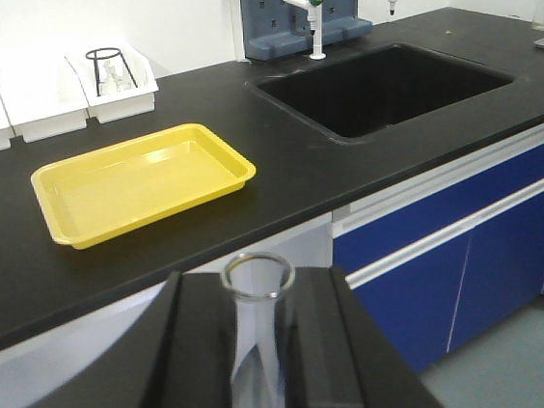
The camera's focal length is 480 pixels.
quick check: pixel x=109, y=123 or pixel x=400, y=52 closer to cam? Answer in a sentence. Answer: Pixel x=109, y=123 is closer.
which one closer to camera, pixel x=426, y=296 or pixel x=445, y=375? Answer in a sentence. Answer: Pixel x=426, y=296 is closer to the camera.
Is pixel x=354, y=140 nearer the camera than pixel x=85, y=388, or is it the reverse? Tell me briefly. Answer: Pixel x=85, y=388, it seems.
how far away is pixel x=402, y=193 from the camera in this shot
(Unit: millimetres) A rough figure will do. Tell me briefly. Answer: Looks like 899 mm.
